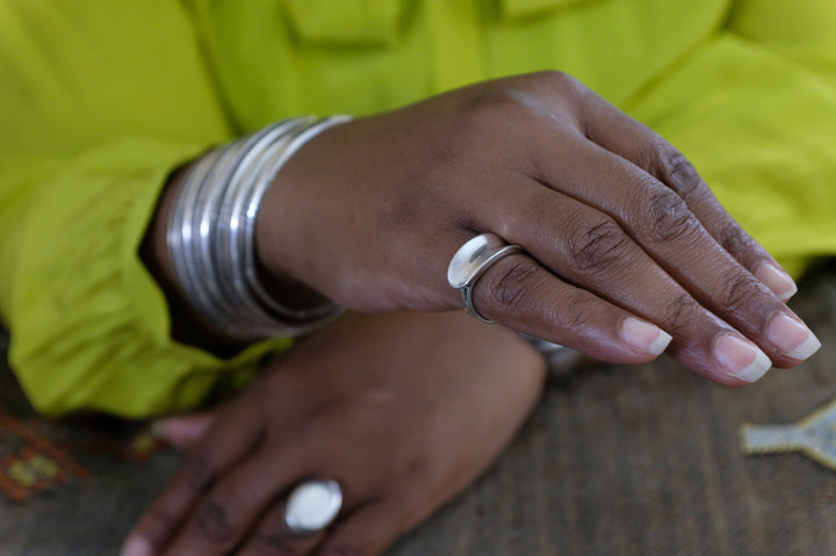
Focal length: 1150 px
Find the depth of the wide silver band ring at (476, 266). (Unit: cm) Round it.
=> 30 cm
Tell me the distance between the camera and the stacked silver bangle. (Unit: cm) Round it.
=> 38 cm
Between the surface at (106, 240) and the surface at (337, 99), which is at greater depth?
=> the surface at (337, 99)
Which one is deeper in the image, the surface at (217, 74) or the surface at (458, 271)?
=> the surface at (217, 74)
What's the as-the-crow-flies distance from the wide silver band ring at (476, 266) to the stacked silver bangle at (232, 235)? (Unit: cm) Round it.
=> 11 cm
